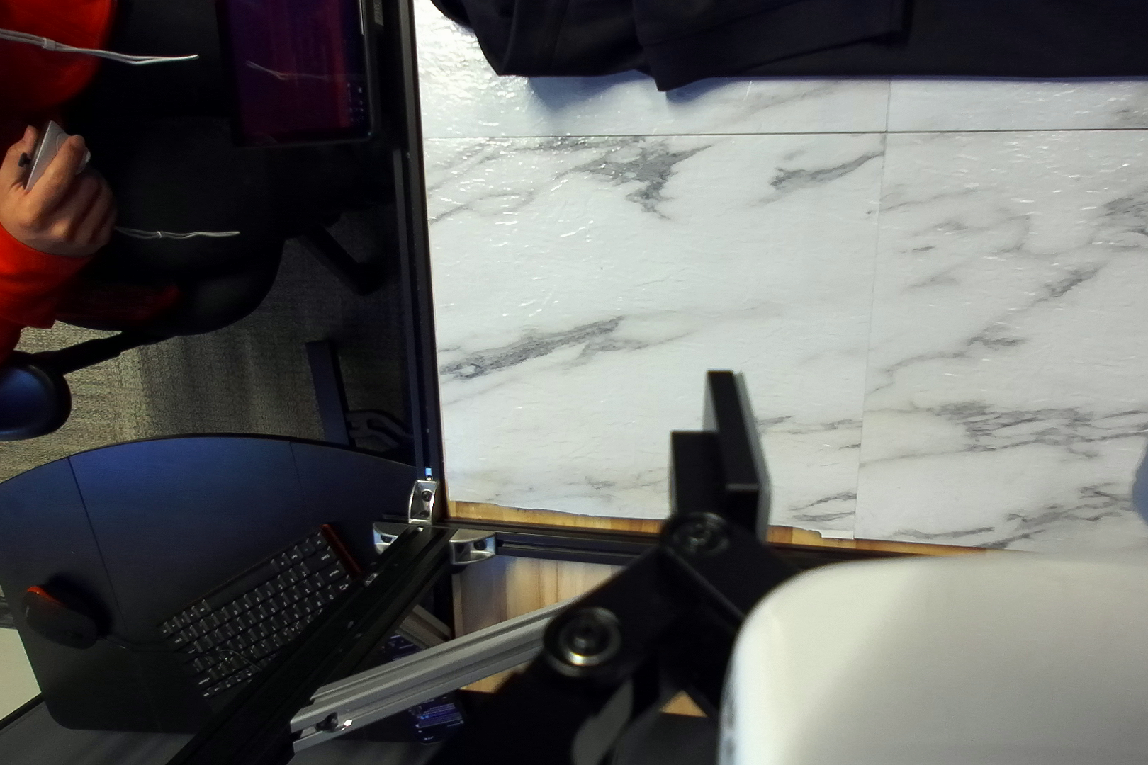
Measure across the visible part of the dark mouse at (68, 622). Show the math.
True span ≈ 10.1 cm
Opposite edges: (22, 598), (98, 639)
Apparent span = sqrt((98 - 22)^2 + (639 - 598)^2) = 86 px
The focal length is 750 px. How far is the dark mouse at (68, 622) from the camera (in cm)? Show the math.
Distance from the camera = focal length * true span / apparent span = 750 * 10.1 / 86 = 88.1 cm
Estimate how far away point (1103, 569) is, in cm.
7.8
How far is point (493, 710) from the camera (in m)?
0.090
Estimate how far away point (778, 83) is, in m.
0.465
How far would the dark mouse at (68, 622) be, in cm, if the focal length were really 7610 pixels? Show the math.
Distance from the camera = focal length * true span / apparent span = 7610 * 10.1 / 86 = 893.7 cm
